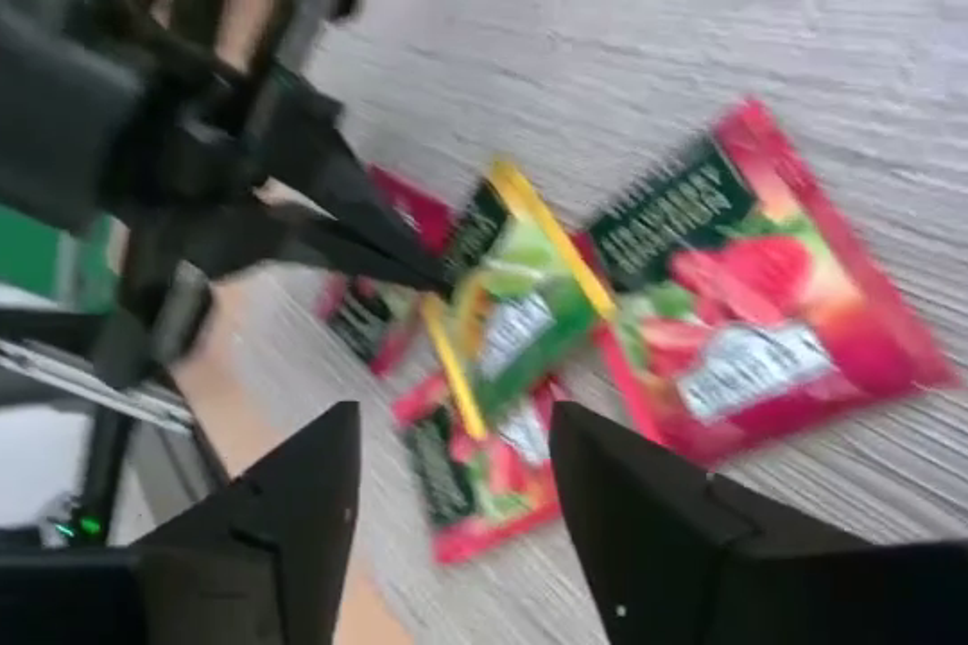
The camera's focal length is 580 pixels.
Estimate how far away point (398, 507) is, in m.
0.24
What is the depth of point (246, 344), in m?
0.36
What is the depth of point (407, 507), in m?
0.23
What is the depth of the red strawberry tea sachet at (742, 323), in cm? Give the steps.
True span ~ 7.7 cm
Edges: (638, 181), (815, 423)
Apparent span = sqrt((815 - 638)**2 + (423 - 181)**2) = 300 px
Distance = focal length * true span / apparent span = 580 * 7.7 / 300 = 14.9 cm
